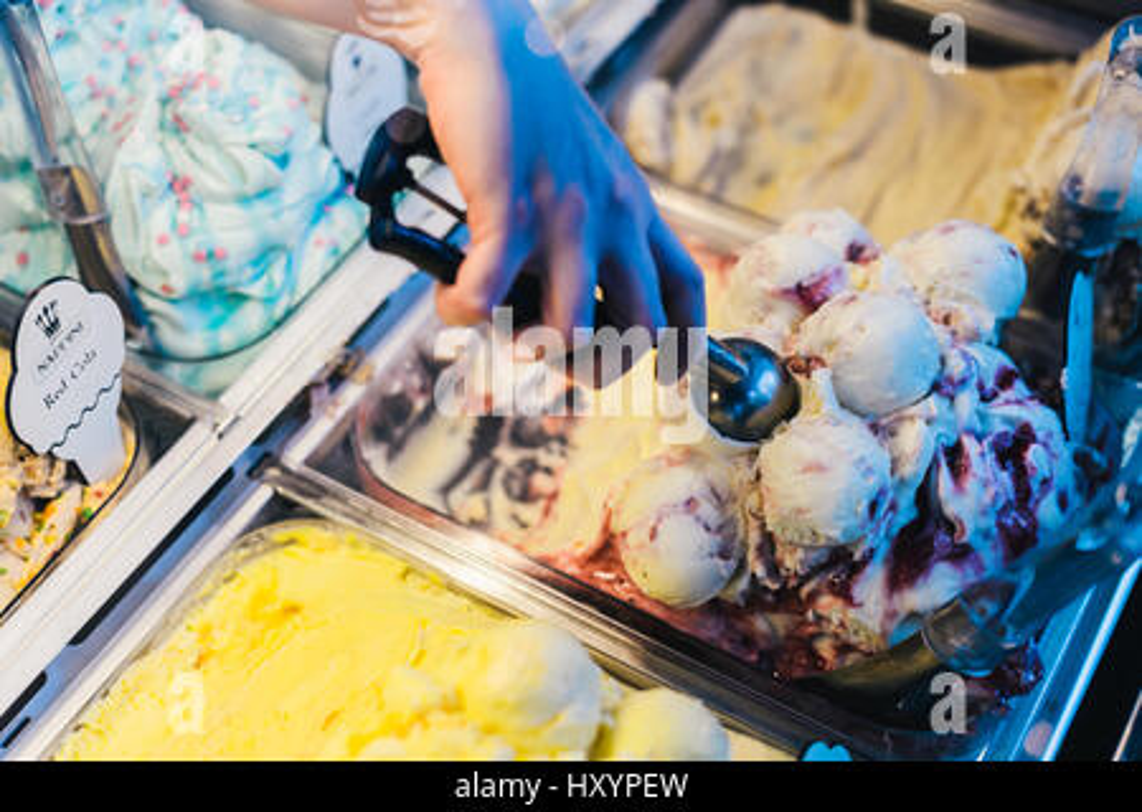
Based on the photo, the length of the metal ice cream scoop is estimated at 7.7 inches.
